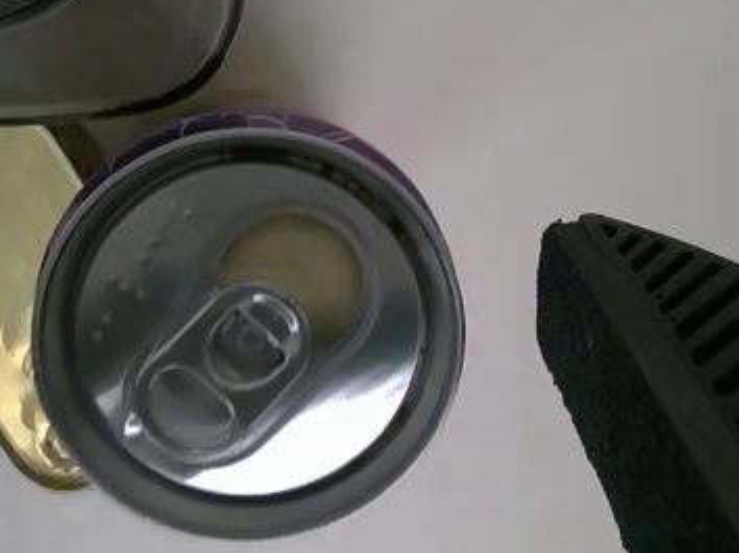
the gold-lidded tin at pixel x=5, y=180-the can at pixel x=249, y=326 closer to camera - the can
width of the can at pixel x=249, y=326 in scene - 2.1 inches
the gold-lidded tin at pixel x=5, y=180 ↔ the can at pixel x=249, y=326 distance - 4.6 inches
